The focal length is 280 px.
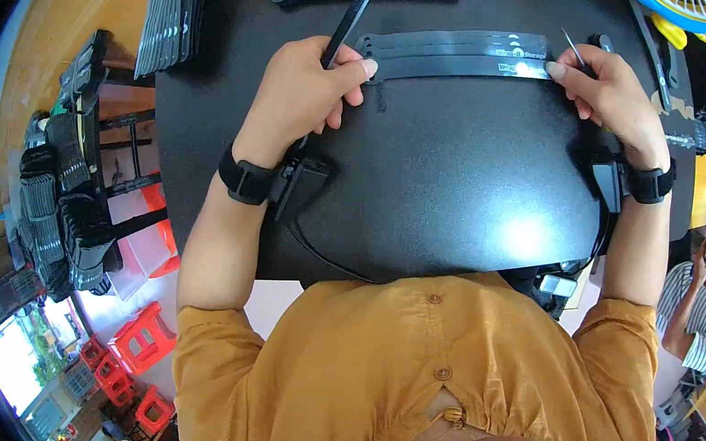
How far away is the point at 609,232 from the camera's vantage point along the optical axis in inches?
8.69

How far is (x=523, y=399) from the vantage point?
15.2cm

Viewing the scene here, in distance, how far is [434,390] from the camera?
186 millimetres

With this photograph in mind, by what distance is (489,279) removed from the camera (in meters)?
0.360

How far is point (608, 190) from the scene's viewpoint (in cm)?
19.0

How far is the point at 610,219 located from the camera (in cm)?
21.6

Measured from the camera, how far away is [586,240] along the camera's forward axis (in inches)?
9.48

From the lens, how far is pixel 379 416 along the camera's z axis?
0.168 m

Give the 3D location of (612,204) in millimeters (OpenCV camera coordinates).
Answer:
(268, -16, 194)

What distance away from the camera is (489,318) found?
0.218m

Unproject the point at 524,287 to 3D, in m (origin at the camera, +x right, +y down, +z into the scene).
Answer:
(0.319, 0.130, 0.442)
